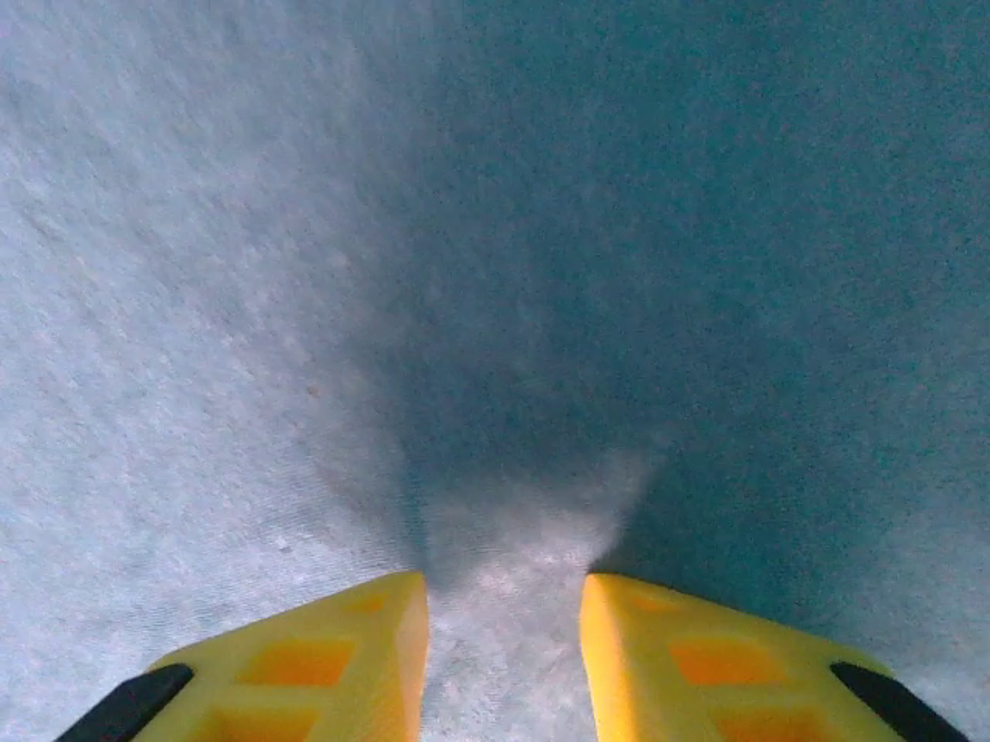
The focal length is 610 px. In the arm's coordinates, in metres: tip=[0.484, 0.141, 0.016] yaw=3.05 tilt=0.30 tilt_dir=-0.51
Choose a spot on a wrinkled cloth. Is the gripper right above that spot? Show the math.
Wrinkled cloth: at (503, 300)
Spot straight below the gripper: (510, 590)
Offset right in the image ≈ 0.001 m
Offset up in the image ≈ 0.047 m
Image right, in the arm's axes = (cos(yaw), sin(yaw)) = (cos(3.05), sin(3.05)) = (-0.996, 0.091)
Image up, in the arm's axes = (-sin(yaw), cos(yaw)) = (-0.091, -0.996)
Move = offset right · image right + offset up · image up = 0.001 · (-0.996, 0.091) + 0.047 · (-0.091, -0.996) = (-0.005, -0.047) m
New position = tip + move = (0.484, 0.141) + (-0.005, -0.047) = (0.479, 0.094) m
Length of the move = √((-0.005)² + (-0.047)²) = 0.047 m
Lined up (within 0.02 m)? 0.047 ≥ 0.02, so no
